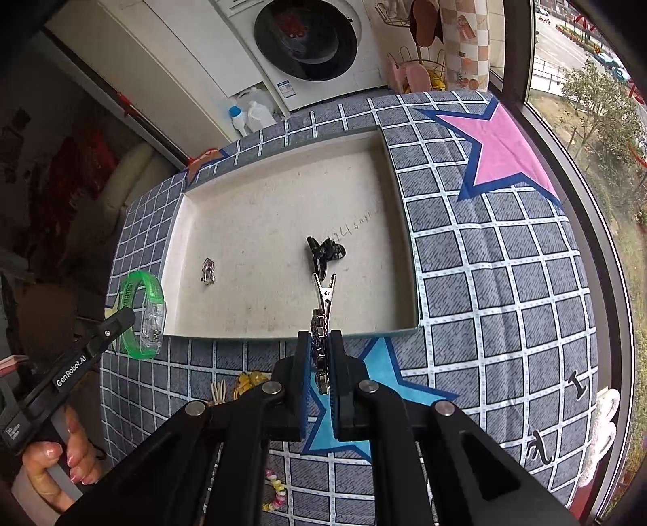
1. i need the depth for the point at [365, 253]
8.6 in
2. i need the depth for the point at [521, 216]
6.9 in
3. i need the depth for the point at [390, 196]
9.0 in
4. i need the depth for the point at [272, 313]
9.2 in
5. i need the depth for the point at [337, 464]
6.7 in
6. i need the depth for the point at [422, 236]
8.2 in
